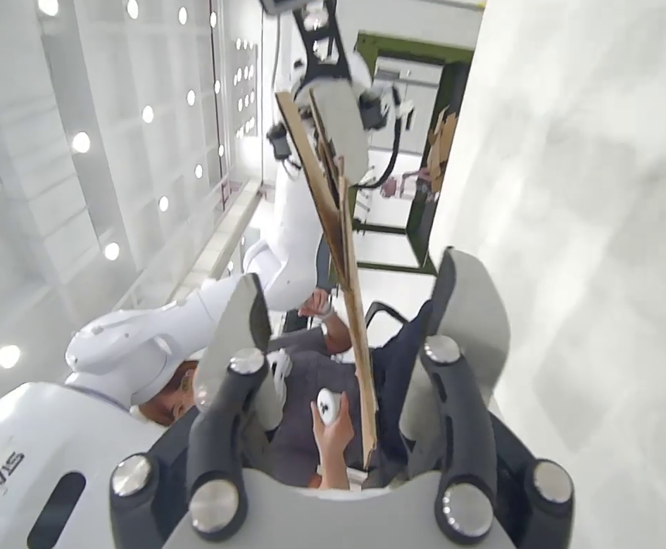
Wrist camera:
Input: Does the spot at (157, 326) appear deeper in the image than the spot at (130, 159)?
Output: no
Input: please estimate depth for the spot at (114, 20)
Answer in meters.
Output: 4.344 meters
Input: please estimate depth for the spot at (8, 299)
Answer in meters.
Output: 3.778 meters
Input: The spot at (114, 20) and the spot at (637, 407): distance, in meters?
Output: 6.235 meters
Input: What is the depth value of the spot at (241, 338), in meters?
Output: 0.094 meters
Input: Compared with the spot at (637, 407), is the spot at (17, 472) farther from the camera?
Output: yes
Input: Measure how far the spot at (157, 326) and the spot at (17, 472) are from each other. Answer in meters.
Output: 0.246 meters
